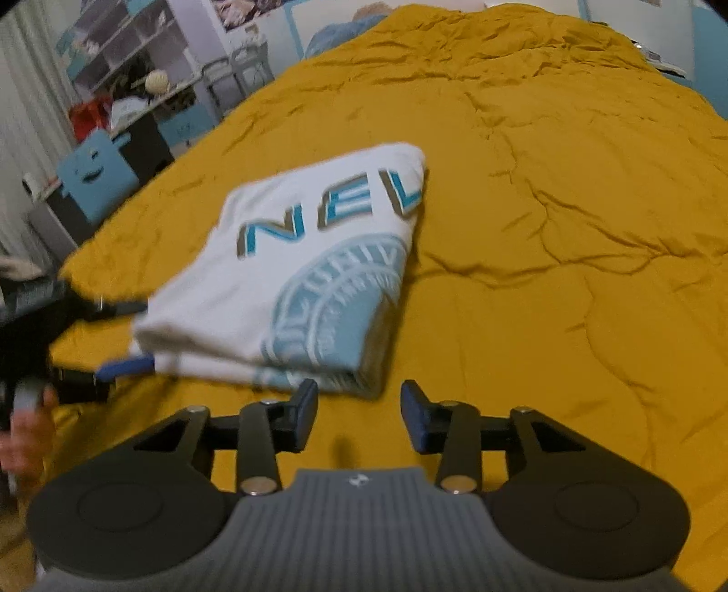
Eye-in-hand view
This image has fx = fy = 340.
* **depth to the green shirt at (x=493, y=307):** No green shirt visible
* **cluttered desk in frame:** Yes
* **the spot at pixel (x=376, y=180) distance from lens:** 32.7 centimeters
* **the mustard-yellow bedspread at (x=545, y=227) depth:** 27.5 centimeters
